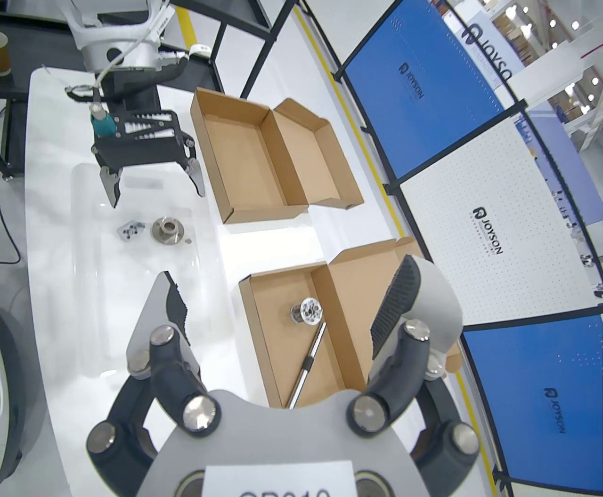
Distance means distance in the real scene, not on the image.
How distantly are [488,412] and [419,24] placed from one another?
3052mm

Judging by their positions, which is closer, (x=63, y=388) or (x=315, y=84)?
(x=63, y=388)

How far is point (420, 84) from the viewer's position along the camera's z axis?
5.399ft

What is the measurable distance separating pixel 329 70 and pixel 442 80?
105.8cm

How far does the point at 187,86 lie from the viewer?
0.728m

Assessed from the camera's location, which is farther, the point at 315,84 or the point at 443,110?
the point at 315,84

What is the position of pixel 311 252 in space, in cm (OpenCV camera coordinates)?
(4.3, 1.8, 60.1)

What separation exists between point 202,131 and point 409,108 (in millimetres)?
1863

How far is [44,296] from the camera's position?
0.303 meters

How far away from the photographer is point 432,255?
1816 mm

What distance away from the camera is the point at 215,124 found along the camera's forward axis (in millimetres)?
568

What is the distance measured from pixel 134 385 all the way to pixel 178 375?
24mm

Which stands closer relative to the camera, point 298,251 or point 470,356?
point 298,251

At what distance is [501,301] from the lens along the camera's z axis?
155.3cm

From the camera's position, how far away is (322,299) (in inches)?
21.42

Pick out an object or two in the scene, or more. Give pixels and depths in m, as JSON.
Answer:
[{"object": "white perforated board", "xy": [447, 197], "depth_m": 1.683}]

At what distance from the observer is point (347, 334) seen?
49.5 centimetres

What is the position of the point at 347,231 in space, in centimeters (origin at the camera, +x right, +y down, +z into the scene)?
(34.1, -9.7, 148.6)
